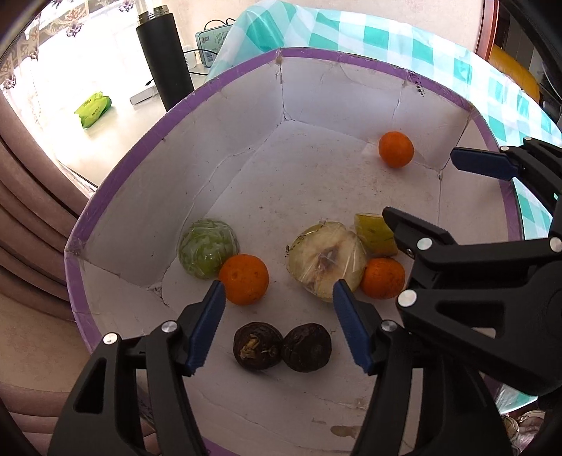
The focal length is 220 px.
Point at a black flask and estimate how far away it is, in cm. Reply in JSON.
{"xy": [163, 63], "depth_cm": 23.3}
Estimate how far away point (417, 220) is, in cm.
9.3
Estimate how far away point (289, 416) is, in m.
0.102
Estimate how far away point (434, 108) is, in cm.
17.1
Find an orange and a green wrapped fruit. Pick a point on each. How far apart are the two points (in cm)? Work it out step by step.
Orange: at (243, 278), depth ≈ 16.0 cm
Green wrapped fruit: at (207, 247), depth ≈ 17.6 cm
Gap in the image plane ≈ 4.0 cm
Depth gap = 17.6 − 16.0 = 1.6 cm
Total distance = √(gap in the image plane² + depth gap²) = √(4.0² + 1.6²) = 4.3 cm
